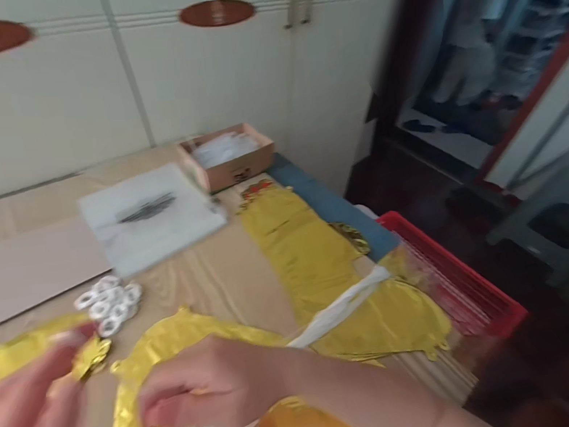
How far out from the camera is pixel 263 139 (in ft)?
2.304

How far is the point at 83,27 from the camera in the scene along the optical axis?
546mm

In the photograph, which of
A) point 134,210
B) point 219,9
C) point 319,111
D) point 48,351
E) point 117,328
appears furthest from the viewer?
point 319,111

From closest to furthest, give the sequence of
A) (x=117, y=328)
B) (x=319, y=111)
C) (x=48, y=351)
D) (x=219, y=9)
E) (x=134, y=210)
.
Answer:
1. (x=48, y=351)
2. (x=117, y=328)
3. (x=134, y=210)
4. (x=219, y=9)
5. (x=319, y=111)

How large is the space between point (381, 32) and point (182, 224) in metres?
1.464

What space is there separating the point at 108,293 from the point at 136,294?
0.131ft

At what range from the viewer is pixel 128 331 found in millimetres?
412

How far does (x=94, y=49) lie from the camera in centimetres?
56.7

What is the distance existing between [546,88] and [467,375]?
1.913 meters

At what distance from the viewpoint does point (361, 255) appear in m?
0.534

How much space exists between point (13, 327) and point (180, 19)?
2.138 ft

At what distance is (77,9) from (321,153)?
1281 mm

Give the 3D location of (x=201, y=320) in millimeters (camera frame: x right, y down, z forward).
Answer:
(-126, 162, 429)

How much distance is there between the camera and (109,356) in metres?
0.385

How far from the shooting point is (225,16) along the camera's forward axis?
678 millimetres

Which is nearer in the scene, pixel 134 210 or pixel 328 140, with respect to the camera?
pixel 134 210

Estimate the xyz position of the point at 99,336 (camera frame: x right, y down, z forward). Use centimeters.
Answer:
(-26.2, 17.5, 40.1)

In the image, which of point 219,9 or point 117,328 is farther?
point 219,9

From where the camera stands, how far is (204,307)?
0.444 metres

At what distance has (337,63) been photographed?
1.540 meters

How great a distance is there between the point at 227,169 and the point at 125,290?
0.292 metres

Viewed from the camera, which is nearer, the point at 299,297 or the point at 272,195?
the point at 299,297

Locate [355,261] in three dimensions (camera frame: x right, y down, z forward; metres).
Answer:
(0.132, 0.089, 0.526)
